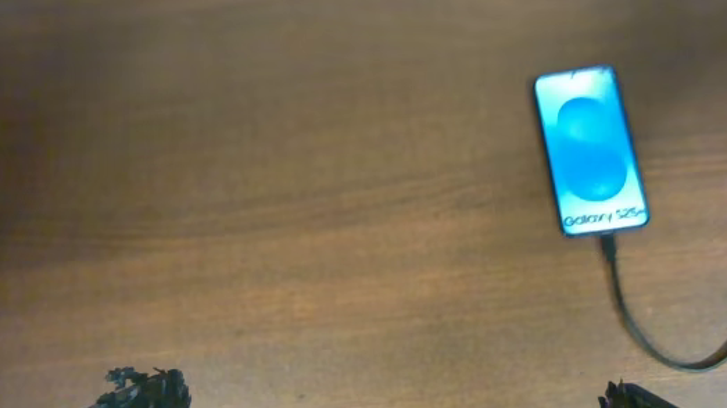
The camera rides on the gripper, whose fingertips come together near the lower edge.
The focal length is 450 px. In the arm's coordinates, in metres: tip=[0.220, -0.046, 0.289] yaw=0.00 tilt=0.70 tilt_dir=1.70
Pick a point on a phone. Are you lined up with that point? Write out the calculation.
Phone: at (591, 158)
Spot straight below the gripper: (437, 366)
Gap right in the picture ≈ 0.140 m
Gap up in the picture ≈ 0.182 m
Picture right, in the arm's axes = (cos(yaw), sin(yaw)) = (cos(0.00), sin(0.00)) = (1.000, 0.000)
Picture up, in the arm's axes = (-sin(yaw), cos(yaw)) = (0.000, 1.000)
Move = gap right × picture right + gap up × picture up = 0.140 × (1.000, 0.000) + 0.182 × (0.000, 1.000) = (0.140, 0.182) m
Goal = tip + move = (0.220, -0.046) + (0.140, 0.182) = (0.360, 0.136) m
Distance to move = √(0.140² + 0.182²) = 0.230 m
Lined up (within 0.02 m)? 0.230 ≥ 0.02, so no
